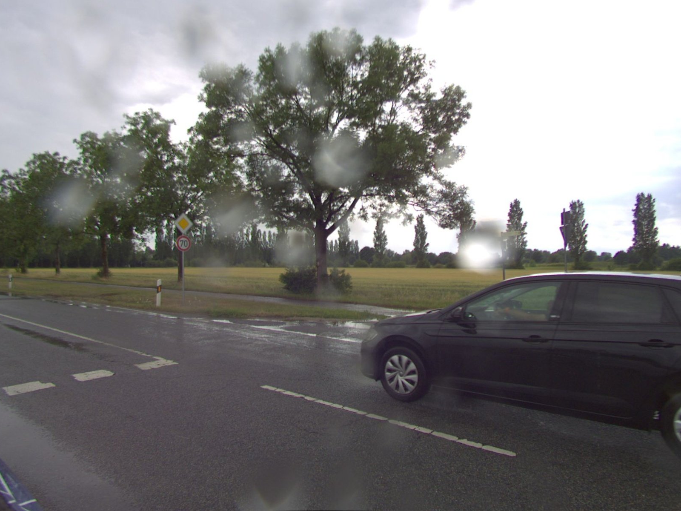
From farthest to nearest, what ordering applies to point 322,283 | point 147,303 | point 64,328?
point 322,283
point 147,303
point 64,328

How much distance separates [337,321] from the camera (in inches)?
485

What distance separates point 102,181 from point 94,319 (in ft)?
93.1

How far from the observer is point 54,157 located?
38260 millimetres

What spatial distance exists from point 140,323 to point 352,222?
718 inches

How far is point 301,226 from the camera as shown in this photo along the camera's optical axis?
70.8 ft

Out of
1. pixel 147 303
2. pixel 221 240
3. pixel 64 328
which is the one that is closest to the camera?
pixel 64 328

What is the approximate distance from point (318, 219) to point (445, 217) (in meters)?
5.89

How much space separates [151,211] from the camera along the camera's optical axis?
2579 cm

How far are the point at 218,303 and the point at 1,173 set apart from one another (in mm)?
28245

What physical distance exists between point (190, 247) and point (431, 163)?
32.6ft

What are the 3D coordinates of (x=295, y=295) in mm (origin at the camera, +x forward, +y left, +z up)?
(22143, 2353, -2044)

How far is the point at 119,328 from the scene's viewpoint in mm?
9871

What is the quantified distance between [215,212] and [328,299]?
47.6 feet

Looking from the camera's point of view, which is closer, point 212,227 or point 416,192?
point 416,192

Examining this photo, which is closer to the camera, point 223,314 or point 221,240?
point 223,314

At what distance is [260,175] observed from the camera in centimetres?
2112

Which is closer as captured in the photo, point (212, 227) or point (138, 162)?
point (212, 227)

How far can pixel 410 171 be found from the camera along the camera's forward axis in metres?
15.4

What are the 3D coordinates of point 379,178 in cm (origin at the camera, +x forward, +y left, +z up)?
(1941, -177, 342)

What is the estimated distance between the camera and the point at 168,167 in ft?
111

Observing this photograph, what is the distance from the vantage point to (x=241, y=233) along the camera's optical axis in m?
26.9

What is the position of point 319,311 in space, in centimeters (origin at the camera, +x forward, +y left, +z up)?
(1361, 65, -176)
